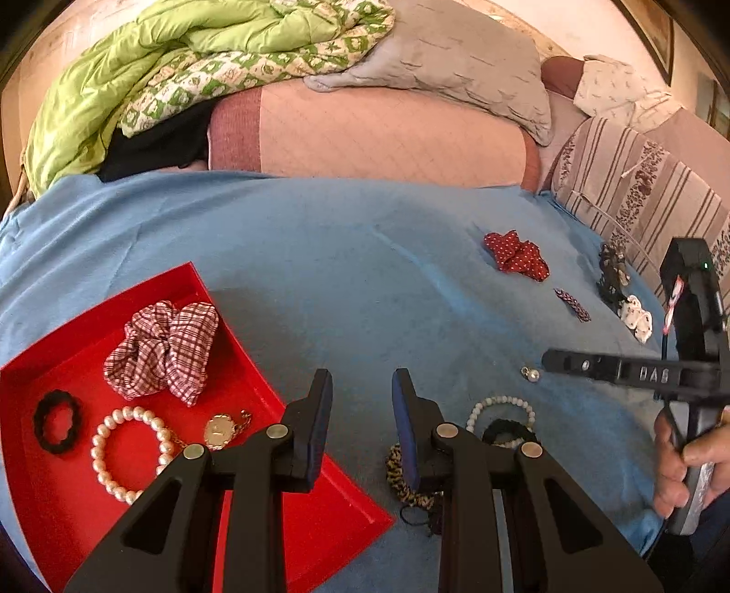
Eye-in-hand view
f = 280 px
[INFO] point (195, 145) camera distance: 41 centimeters.
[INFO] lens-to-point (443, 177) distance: 55 centimeters.
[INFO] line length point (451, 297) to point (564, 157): 68 centimeters.
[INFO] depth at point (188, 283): 21 centimeters.
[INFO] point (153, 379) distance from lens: 14 centimeters.
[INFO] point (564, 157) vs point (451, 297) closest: Point (451, 297).
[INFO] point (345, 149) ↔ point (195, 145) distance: 30 centimeters.
